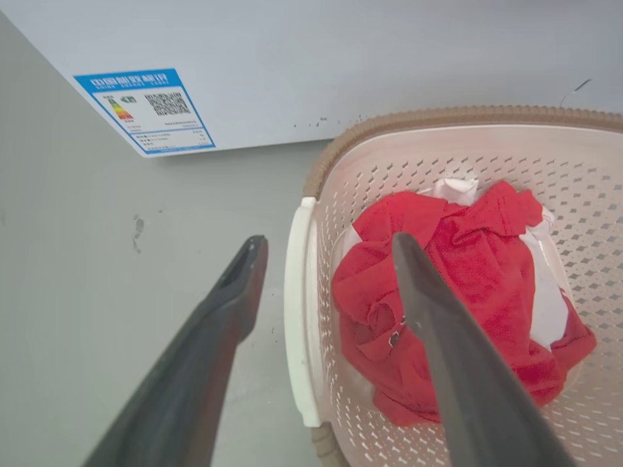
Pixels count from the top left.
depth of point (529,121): 221 millimeters
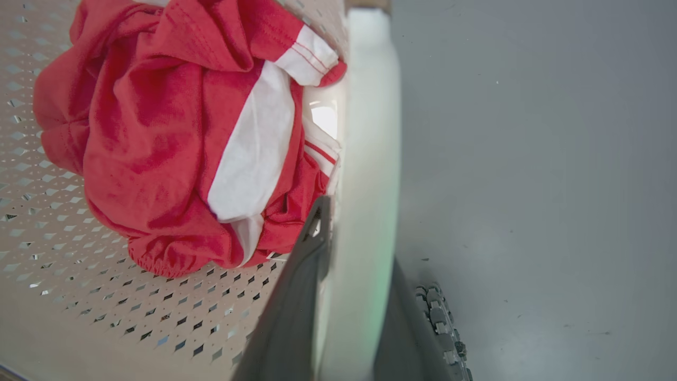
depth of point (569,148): 378 millimeters
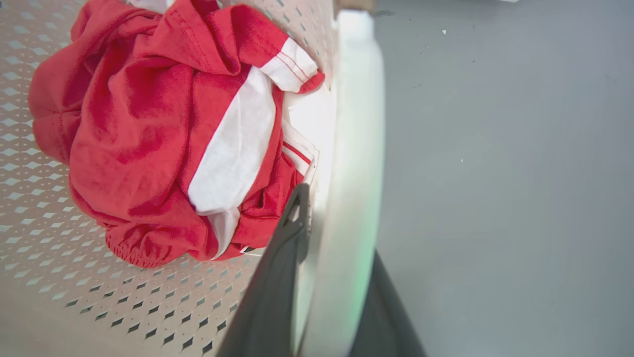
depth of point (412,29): 372 millimeters
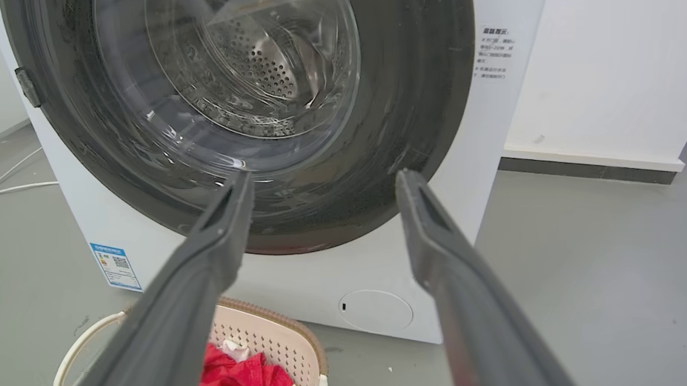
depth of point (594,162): 1043 millimeters
